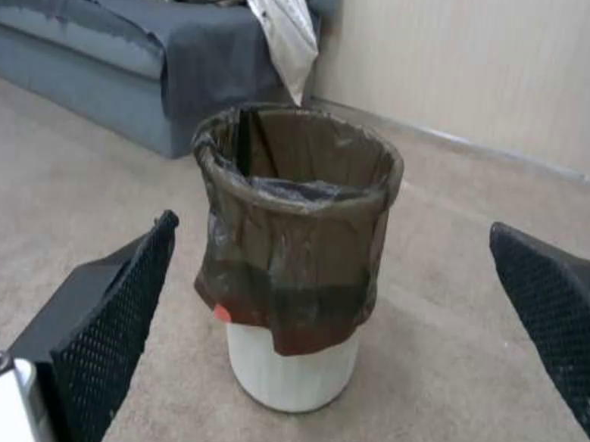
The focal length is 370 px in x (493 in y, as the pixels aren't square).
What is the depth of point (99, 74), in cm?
108.8
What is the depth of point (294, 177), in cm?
60.1
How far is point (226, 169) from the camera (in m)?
0.379
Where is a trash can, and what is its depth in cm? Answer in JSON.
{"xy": [296, 254], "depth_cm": 36.9}
